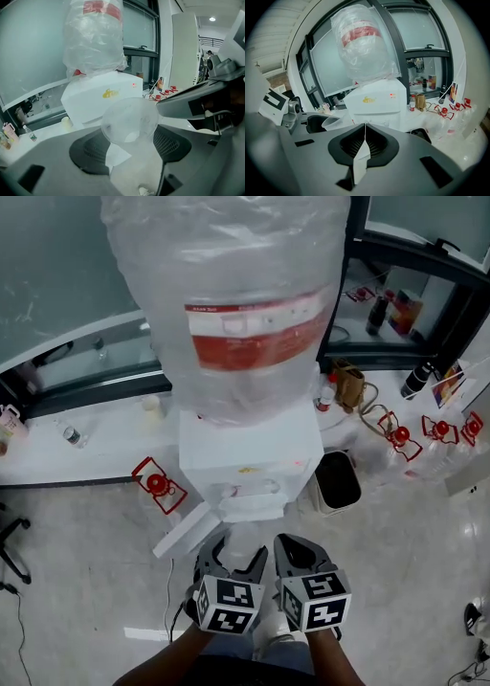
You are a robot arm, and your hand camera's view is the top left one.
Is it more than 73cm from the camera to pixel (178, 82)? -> yes
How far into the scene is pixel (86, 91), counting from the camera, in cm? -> Looks like 18.3cm.
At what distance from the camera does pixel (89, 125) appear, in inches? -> It's 9.2in away.
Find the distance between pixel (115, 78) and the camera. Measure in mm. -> 238mm or so.
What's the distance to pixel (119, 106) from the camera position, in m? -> I'd say 0.102m.
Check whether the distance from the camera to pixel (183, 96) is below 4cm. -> no
